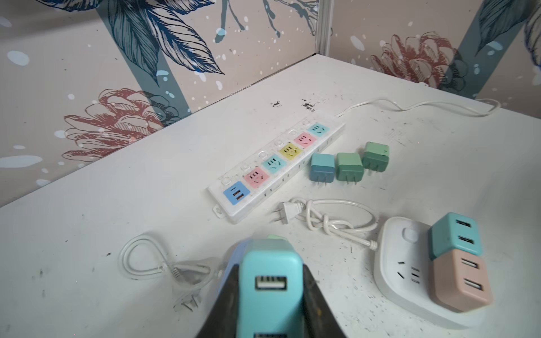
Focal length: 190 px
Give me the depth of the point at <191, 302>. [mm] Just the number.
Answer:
244
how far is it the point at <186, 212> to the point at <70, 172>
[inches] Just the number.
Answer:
14.5
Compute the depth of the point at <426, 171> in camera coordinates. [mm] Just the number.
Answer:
340
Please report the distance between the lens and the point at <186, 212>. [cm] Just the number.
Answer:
33.2
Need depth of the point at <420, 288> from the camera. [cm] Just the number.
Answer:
20.6
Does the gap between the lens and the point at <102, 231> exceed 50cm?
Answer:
No
